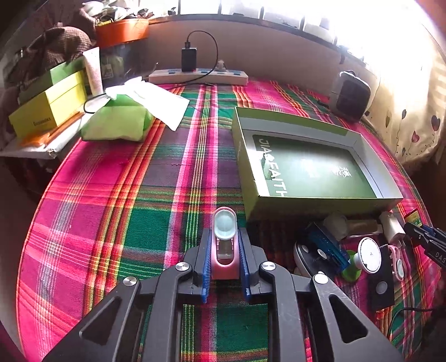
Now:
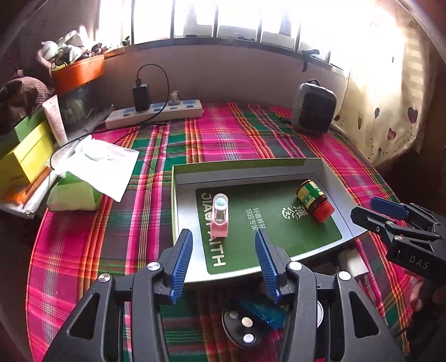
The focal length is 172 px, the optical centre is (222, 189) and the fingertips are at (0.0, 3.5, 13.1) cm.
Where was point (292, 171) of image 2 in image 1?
[335, 139]
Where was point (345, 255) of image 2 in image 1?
[385, 215]
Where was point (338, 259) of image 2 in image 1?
[379, 218]
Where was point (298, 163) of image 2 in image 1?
[341, 132]
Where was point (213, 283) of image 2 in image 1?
[283, 206]
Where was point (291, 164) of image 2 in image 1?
[336, 132]
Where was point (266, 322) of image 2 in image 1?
[335, 259]
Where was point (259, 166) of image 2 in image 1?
[309, 127]
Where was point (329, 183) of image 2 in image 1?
[367, 156]
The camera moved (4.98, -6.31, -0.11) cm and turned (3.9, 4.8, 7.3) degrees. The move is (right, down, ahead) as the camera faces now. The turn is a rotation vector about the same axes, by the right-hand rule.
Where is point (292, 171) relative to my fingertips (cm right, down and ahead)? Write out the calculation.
Same point in image 1: (335, 139)
Lens distortion: too large to triangulate
Depth ≈ 26.1 cm
Right of the camera ≈ 11.3 cm
Down from the camera ≈ -2.9 cm
From the fingertips = (right, down, depth) - fingertips = (11.3, -2.9, 26.1) - (0.0, 3.5, 13.1) = (11.3, -6.4, 13.0) cm
Between the fingers? no
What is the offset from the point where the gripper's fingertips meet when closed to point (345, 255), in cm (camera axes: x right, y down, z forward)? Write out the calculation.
Same point in image 1: (385, 215)
Lens distortion: too large to triangulate
Depth ≈ 15.5 cm
Right of the camera ≈ 14.6 cm
Down from the camera ≈ 7.9 cm
From the fingertips = (right, down, depth) - fingertips = (14.6, 7.9, 15.5) - (0.0, 3.5, 13.1) = (14.6, 4.4, 2.4) cm
Between the fingers? no
